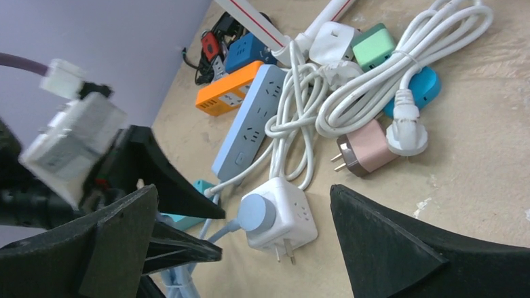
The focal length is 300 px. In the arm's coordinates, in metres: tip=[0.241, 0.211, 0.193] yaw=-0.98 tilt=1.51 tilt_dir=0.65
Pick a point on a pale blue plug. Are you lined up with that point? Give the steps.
Pale blue plug: pixel (425, 85)
Spot straight below the gripper: (392, 262)
Gap right in the image ≈ 0.084 m
Gap up in the image ≈ 0.134 m
Image right, in the arm's axes = (cos(yaw), sin(yaw)) = (cos(-0.98), sin(-0.98)) = (0.557, -0.830)
Image up, in the arm's axes = (-sin(yaw), cos(yaw)) = (0.830, 0.557)
Move = gap right · image right + gap up · image up = 0.084 · (0.557, -0.830) + 0.134 · (0.830, 0.557) = (0.158, 0.005) m
New position = tip + move = (0.241, 0.211) + (0.158, 0.005) = (0.399, 0.216) m
Length of the move = √(0.158² + 0.005²) = 0.158 m
Lined up (within 0.02 m)? 0.158 ≥ 0.02, so no
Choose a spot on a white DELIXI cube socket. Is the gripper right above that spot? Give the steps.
White DELIXI cube socket: pixel (293, 228)
Spot straight below the gripper: (392, 262)
Gap right in the image ≈ -0.065 m
Gap up in the image ≈ 0.034 m
Image right, in the arm's axes = (cos(yaw), sin(yaw)) = (cos(-0.98), sin(-0.98)) = (0.557, -0.830)
Image up, in the arm's axes = (-sin(yaw), cos(yaw)) = (0.830, 0.557)
Move = gap right · image right + gap up · image up = -0.065 · (0.557, -0.830) + 0.034 · (0.830, 0.557) = (-0.008, 0.073) m
New position = tip + move = (0.241, 0.211) + (-0.008, 0.073) = (0.233, 0.284) m
Length of the move = √((-0.008)² + 0.073²) = 0.073 m
Lined up (within 0.02 m)? 0.073 ≥ 0.02, so no
